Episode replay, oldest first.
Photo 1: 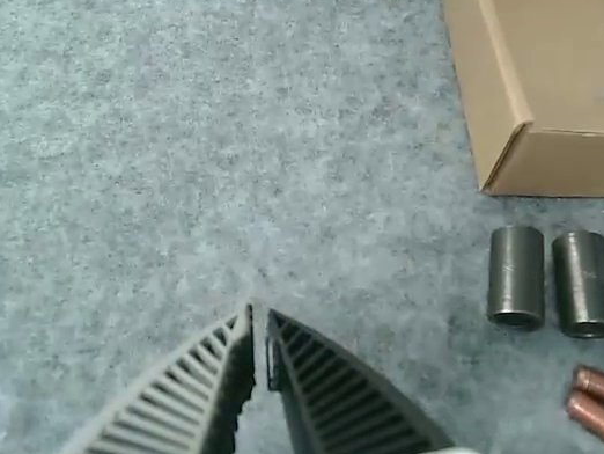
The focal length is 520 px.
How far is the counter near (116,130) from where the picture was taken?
9.1 inches.

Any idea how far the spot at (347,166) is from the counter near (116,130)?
4.1 inches.

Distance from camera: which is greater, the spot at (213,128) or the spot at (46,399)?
The spot at (213,128).

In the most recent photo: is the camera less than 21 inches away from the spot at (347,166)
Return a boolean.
True

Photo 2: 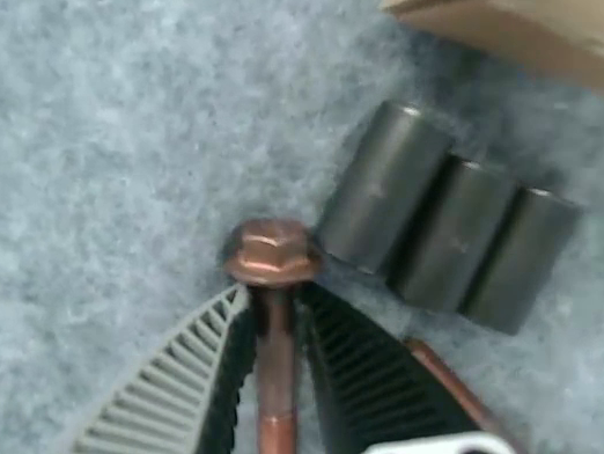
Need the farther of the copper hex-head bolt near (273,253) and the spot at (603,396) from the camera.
The spot at (603,396).

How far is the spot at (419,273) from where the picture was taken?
4.6 inches.

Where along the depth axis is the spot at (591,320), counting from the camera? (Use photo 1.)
6.6 inches.

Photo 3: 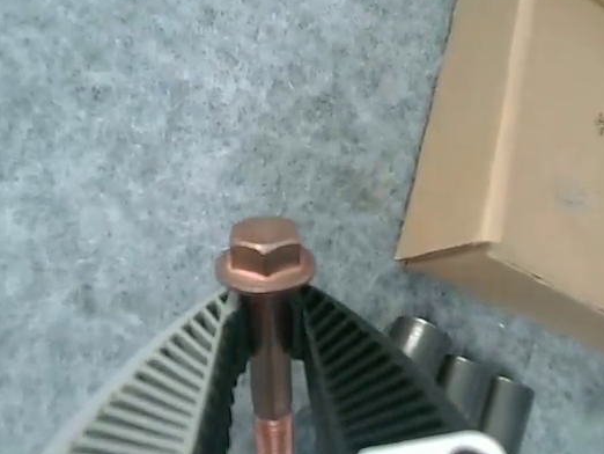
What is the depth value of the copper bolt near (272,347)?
4.8 inches.

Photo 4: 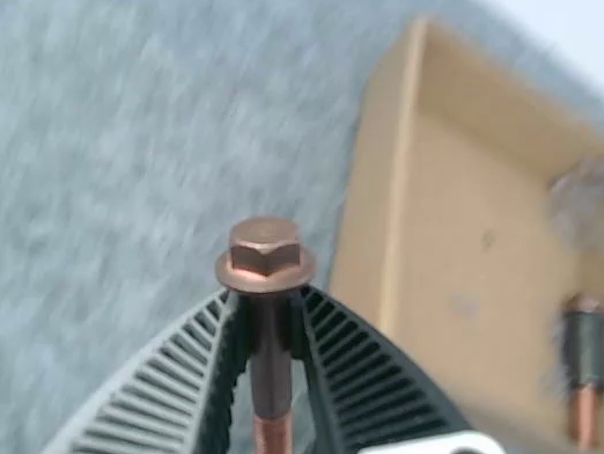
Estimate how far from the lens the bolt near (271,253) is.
4.3 inches.

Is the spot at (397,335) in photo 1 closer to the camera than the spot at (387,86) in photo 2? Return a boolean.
False

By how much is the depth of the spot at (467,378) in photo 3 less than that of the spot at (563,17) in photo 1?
3.5 inches.

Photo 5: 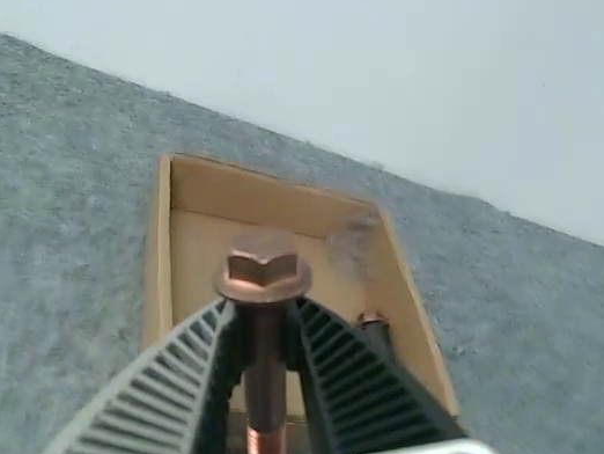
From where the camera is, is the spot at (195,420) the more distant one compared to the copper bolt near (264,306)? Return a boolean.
False

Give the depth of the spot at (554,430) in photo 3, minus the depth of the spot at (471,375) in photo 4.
-4.4 inches.

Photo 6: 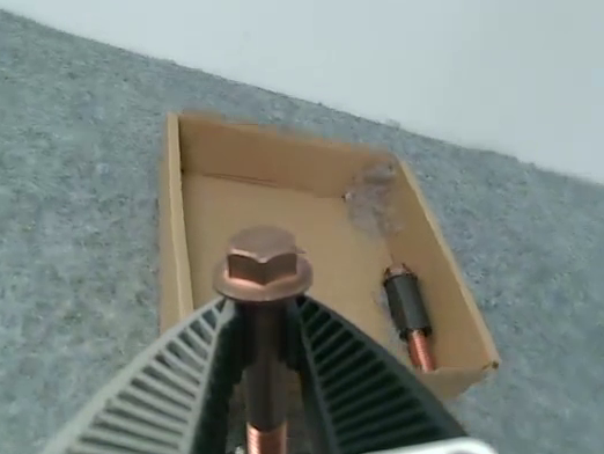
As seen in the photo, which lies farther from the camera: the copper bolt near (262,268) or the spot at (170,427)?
The copper bolt near (262,268).

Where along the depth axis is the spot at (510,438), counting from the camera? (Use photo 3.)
7.3 inches.

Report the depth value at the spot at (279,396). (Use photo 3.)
5.1 inches.

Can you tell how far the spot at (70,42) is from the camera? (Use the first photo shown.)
10.2 inches.

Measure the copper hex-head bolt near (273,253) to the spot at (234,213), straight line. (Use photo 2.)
0.6 inches.

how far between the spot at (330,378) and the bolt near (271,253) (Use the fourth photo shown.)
1.1 inches.

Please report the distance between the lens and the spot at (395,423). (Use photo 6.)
3.4 inches.

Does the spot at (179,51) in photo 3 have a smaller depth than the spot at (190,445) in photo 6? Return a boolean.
False

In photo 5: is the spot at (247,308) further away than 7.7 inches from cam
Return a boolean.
False

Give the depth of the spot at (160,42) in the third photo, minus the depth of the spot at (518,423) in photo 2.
2.0 inches.

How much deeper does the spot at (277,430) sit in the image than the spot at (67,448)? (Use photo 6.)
2.2 inches.

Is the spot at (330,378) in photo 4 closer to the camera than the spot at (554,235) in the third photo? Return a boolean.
True

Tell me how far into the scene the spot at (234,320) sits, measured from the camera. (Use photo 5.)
4.6 inches.

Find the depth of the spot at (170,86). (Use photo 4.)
11.6 inches.

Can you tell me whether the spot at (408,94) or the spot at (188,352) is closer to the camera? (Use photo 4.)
The spot at (188,352).

